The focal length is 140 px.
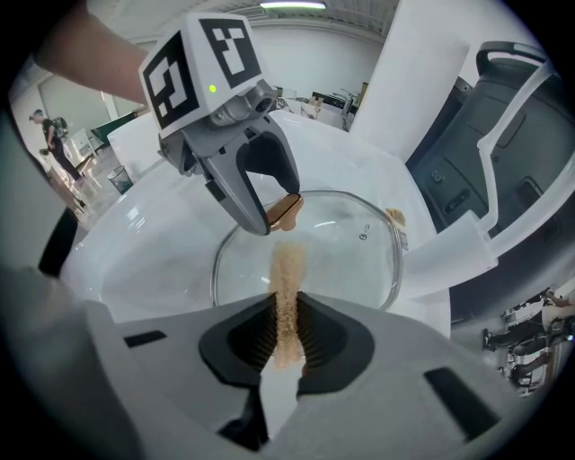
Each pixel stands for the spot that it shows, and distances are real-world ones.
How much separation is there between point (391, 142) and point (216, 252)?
0.644m

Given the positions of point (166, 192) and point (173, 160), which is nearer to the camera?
point (173, 160)

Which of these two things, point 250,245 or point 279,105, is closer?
point 250,245

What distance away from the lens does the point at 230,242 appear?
28.8 cm

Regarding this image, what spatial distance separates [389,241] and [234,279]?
0.292 meters

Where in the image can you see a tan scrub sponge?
(288, 278)

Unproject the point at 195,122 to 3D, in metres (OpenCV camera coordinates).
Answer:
(-0.067, -0.072, 0.070)

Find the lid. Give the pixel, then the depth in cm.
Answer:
(346, 242), 28.6 cm

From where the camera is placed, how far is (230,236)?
0.291 m

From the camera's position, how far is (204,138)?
7.8 centimetres

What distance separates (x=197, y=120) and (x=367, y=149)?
0.492 meters

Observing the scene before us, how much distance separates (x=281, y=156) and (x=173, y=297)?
34.8cm

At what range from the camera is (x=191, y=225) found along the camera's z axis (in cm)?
28.1

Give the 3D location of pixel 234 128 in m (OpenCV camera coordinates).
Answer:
(-0.048, -0.083, 0.096)

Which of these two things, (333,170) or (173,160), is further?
(333,170)

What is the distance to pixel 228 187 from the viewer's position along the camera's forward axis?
0.337 ft

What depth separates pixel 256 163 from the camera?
18.6 cm

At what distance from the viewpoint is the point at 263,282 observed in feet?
0.896

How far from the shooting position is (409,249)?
6.83 inches
